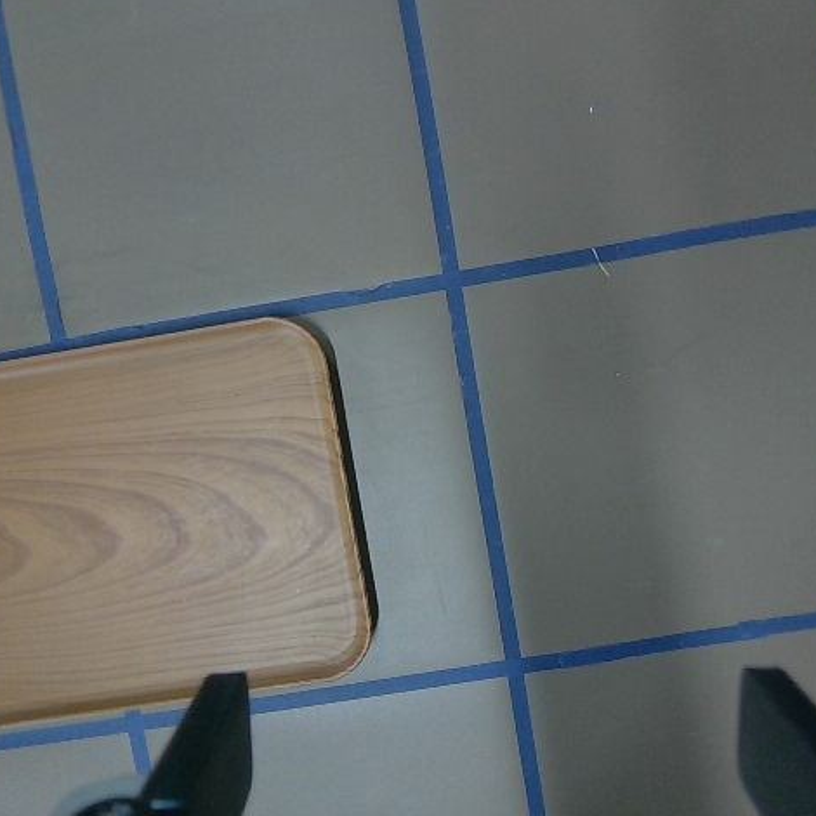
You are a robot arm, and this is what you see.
whats the distance to the tray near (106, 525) from the gripper fingers
Measure in centimeters. No need to be exact.
40 cm
